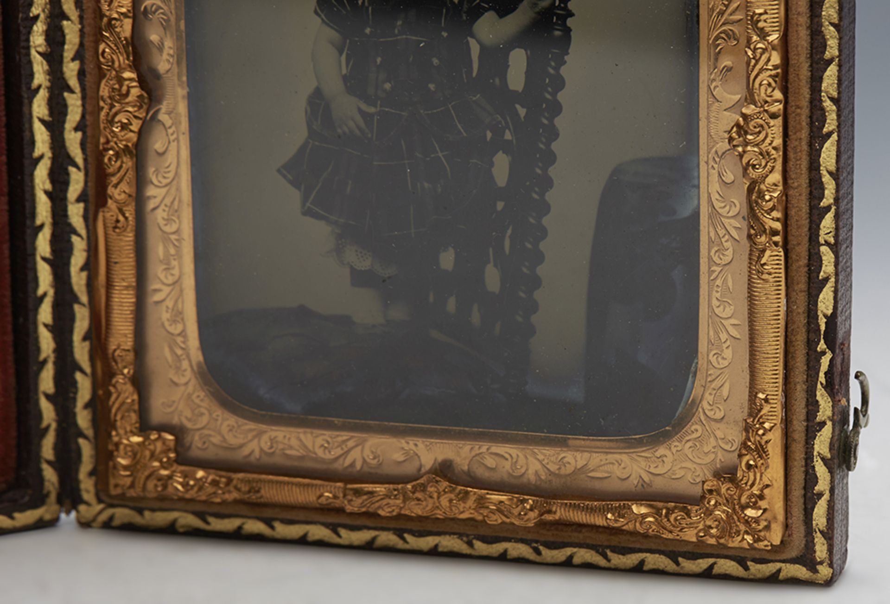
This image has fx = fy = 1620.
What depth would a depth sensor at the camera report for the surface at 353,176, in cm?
Roughly 19.2 cm
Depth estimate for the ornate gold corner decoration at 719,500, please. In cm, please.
Roughly 18.9 cm
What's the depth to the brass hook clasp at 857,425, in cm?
Roughly 18.6 cm
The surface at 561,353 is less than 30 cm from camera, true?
Yes
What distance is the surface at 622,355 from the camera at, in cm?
Roughly 19.0 cm
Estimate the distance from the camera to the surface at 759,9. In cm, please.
Roughly 17.9 cm
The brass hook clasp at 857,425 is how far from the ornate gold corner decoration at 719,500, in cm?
Roughly 1.8 cm
